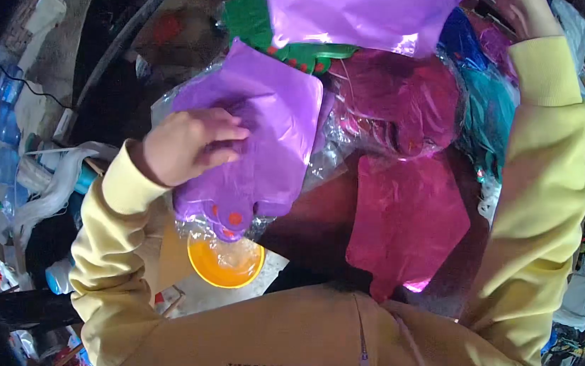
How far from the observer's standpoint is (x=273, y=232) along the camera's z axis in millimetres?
317

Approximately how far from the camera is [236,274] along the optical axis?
688 millimetres

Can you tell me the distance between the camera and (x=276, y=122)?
0.904 ft

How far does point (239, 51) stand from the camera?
265 mm

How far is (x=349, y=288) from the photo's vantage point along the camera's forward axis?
29.7 cm

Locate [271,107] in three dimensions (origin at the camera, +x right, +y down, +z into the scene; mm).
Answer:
(-28, -99, 276)

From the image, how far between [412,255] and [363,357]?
21.3 centimetres

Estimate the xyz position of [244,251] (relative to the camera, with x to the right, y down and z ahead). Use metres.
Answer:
(-0.173, 0.245, 0.745)

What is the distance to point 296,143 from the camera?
273mm

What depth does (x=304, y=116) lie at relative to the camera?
256mm

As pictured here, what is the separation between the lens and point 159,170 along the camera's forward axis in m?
0.166

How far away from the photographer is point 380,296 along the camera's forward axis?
29.2cm

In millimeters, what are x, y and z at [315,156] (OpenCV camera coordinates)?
(33, -37, 304)
